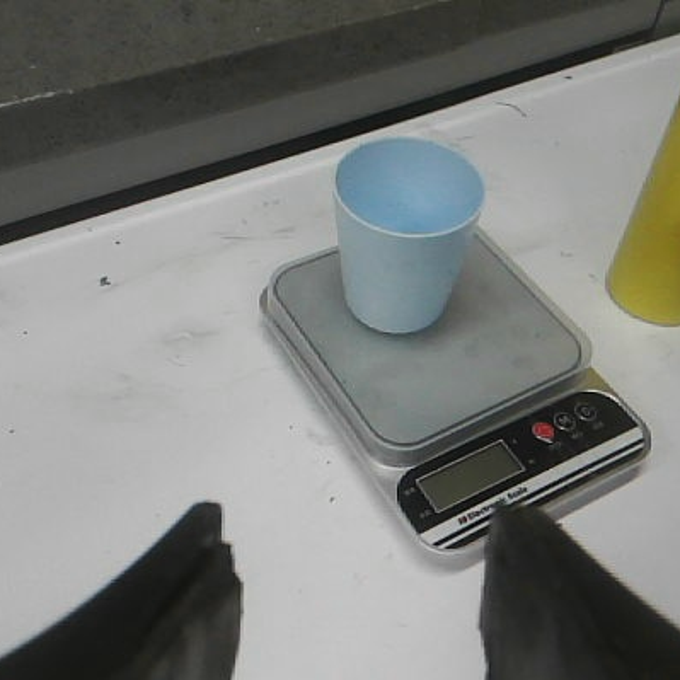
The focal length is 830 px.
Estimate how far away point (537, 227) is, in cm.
58.2
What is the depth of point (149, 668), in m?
0.080
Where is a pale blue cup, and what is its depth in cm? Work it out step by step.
Location: (409, 195)
Edges: (409, 138), (409, 331)
Size in pixels = 331 - 138 = 193 px
Physical size ≈ 9.9 cm
Depth = focal length × physical size / size in pixels = 830 × 9.9 / 193 = 42.6 cm
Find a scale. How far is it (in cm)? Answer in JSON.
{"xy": [478, 413], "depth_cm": 42.7}
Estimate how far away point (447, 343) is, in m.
0.454
